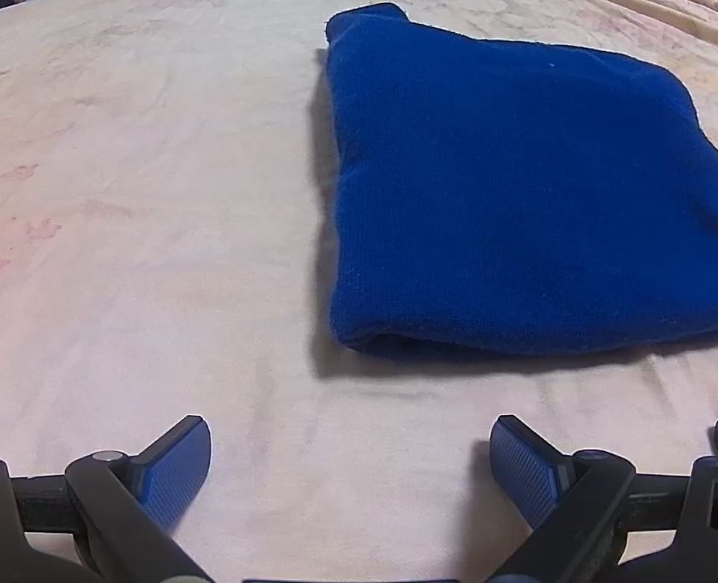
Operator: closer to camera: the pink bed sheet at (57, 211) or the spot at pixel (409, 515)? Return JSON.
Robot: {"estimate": "spot at pixel (409, 515)"}
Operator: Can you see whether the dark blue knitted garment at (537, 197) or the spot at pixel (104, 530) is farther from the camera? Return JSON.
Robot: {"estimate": "dark blue knitted garment at (537, 197)"}
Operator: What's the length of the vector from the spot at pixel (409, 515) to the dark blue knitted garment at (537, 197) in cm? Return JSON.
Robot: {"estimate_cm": 12.5}
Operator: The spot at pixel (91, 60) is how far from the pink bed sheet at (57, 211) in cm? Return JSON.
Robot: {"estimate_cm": 22.2}
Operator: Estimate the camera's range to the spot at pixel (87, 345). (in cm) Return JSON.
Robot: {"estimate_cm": 18.1}
